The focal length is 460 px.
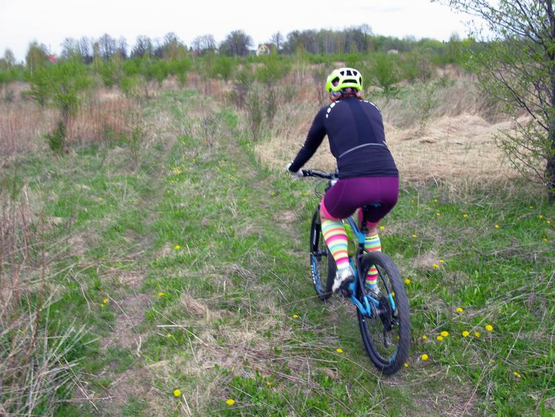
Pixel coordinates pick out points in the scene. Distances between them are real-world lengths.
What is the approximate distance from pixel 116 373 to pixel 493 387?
2.53 metres

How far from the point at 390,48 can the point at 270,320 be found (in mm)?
59295

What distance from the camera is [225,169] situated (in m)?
8.43

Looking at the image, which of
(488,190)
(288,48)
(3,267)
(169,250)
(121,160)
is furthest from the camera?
(288,48)

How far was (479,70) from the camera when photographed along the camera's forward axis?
20.5 feet

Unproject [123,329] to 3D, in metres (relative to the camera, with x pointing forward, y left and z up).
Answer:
(3.75, 1.27, -0.99)

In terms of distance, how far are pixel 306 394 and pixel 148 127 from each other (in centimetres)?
992

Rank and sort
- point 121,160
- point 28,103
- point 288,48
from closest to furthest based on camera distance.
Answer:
1. point 121,160
2. point 28,103
3. point 288,48

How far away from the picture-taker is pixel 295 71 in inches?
934

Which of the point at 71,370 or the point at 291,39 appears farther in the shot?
the point at 291,39

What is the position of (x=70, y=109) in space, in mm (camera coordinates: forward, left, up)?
(10688, 4848, 2314)

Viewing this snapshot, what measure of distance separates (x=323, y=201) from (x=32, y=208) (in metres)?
3.69

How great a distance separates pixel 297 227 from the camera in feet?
19.3

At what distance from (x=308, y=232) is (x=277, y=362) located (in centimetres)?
263

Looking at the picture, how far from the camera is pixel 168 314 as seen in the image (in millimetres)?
3820

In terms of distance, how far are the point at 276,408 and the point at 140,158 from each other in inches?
280

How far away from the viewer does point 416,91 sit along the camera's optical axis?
16625 millimetres

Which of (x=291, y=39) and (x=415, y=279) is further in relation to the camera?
(x=291, y=39)

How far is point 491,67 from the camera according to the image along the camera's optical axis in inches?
236

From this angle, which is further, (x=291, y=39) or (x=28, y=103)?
(x=291, y=39)

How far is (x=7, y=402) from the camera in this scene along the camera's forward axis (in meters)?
2.52

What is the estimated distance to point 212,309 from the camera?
3902 millimetres

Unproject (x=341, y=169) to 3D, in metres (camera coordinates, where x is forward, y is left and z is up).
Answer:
(3.10, -0.44, 0.27)
